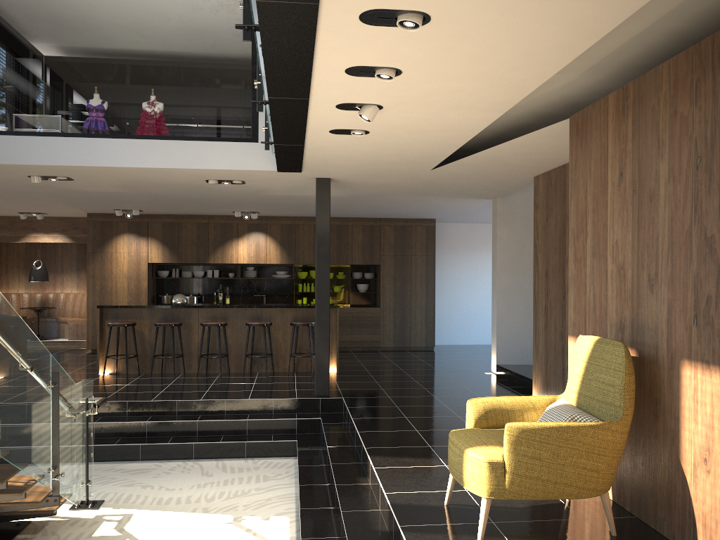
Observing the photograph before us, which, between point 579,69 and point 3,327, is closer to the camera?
point 3,327

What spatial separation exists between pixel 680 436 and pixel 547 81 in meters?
2.87

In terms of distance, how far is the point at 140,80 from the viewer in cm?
2977

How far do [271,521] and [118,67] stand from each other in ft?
95.2

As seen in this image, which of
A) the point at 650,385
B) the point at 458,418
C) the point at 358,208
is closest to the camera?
the point at 650,385

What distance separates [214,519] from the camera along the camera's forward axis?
16.9 ft

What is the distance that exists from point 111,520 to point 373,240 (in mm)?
8387

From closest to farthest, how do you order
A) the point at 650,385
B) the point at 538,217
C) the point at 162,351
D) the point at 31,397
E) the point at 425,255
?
1. the point at 650,385
2. the point at 31,397
3. the point at 538,217
4. the point at 162,351
5. the point at 425,255

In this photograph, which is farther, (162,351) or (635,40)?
(162,351)

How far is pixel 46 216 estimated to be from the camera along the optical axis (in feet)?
41.8

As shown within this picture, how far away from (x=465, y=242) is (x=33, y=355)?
1058 cm

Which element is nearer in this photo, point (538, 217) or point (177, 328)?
point (538, 217)

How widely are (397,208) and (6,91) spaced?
24.6 meters

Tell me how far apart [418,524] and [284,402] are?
4028 millimetres

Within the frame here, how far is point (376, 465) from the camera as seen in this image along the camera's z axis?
4832 millimetres

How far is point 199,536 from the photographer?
15.8 feet

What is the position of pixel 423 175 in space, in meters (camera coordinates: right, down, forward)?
(0.76, -1.24, 7.48)

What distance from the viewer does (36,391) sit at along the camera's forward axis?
14.6ft

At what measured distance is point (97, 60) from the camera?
95.5 ft

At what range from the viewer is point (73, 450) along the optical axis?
17.1 ft

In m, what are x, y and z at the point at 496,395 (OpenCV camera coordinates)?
(1.71, 1.46, 7.79)

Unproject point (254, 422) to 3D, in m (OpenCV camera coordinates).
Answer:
(-1.21, 1.66, 7.19)

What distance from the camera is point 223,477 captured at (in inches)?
245
